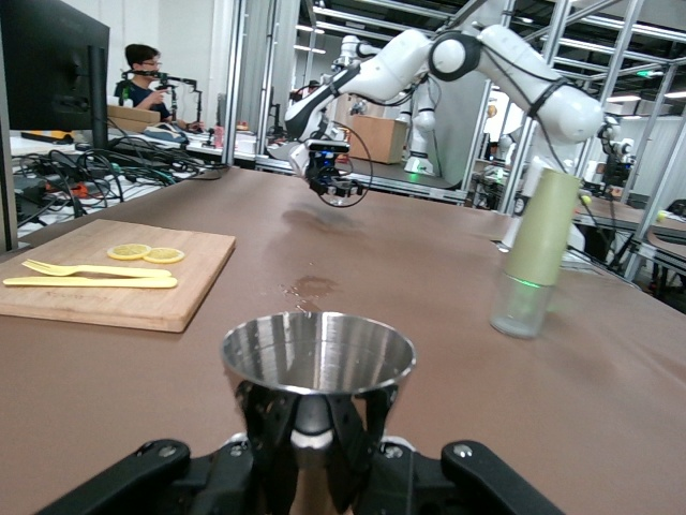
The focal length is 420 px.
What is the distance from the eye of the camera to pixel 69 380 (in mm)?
350

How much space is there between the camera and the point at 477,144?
2357mm

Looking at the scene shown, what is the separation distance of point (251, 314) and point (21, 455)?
0.27 meters

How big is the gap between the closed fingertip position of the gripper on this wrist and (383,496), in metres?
0.07

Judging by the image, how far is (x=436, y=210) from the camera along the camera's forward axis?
1550 mm

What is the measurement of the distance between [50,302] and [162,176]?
86.7cm

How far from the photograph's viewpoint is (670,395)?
1.669ft

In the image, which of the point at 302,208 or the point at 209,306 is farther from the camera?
the point at 302,208

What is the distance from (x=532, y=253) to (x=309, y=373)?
1.692ft

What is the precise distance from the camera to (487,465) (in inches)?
3.80

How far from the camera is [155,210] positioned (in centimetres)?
90.1

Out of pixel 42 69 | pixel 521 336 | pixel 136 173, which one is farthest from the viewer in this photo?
pixel 136 173

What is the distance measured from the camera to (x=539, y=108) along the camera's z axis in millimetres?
907

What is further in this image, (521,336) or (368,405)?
(521,336)

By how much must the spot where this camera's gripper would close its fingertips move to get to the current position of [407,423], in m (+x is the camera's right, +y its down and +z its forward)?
(0.065, 0.084, 0.211)

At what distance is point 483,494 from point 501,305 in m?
0.55

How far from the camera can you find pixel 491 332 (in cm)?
59.9

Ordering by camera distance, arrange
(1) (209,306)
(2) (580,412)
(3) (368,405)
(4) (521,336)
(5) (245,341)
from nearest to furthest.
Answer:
(3) (368,405)
(5) (245,341)
(2) (580,412)
(1) (209,306)
(4) (521,336)

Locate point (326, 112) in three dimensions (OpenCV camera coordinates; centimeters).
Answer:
(-5.6, -40.8, 113.1)

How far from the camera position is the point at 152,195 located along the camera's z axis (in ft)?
3.37

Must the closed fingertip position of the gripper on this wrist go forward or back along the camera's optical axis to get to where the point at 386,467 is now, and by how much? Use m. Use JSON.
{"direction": "back", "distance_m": 0.059}

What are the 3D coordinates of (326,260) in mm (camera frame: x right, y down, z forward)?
(-39, -3, 780)

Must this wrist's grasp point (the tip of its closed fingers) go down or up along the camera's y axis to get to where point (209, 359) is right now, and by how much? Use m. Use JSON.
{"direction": "down", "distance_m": 0.036}

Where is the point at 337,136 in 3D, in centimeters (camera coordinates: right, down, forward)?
(-2.7, -34.1, 113.4)

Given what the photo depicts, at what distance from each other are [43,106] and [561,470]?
1286 millimetres

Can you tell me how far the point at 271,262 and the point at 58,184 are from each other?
21.08 inches

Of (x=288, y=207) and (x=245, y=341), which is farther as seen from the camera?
(x=288, y=207)
